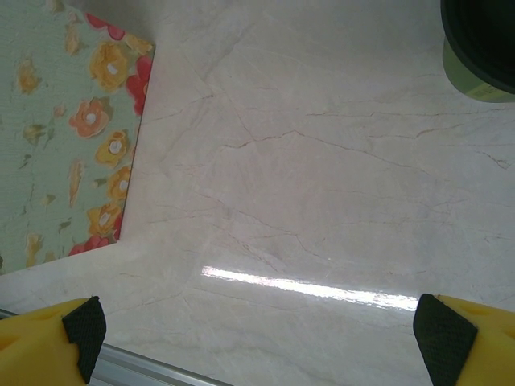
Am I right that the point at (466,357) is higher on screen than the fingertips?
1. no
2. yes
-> 1
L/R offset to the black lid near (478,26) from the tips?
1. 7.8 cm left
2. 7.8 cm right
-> 2
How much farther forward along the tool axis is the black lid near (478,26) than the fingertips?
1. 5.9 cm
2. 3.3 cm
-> 1
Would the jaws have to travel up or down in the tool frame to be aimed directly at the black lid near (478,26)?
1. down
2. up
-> 2
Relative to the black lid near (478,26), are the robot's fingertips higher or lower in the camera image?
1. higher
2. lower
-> 2
